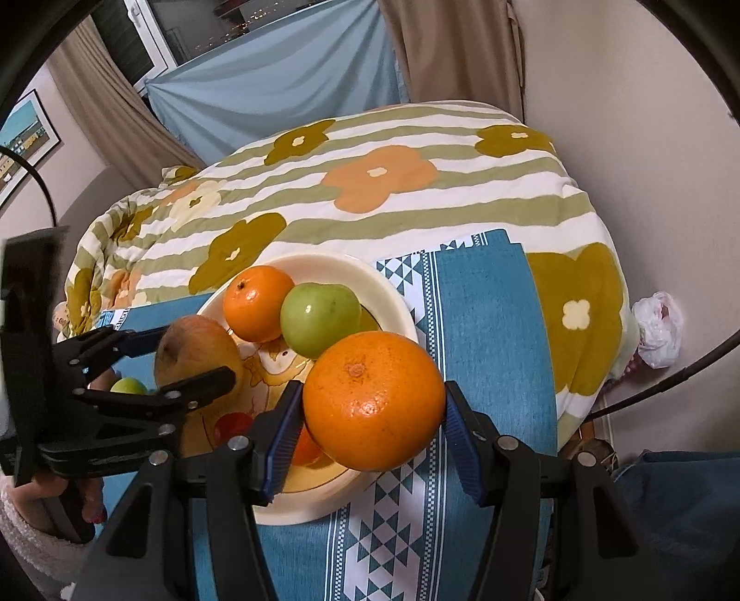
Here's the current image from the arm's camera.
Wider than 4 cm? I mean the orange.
Yes
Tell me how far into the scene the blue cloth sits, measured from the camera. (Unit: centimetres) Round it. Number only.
18
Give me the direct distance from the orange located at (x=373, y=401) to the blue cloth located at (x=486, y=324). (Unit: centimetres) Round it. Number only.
12
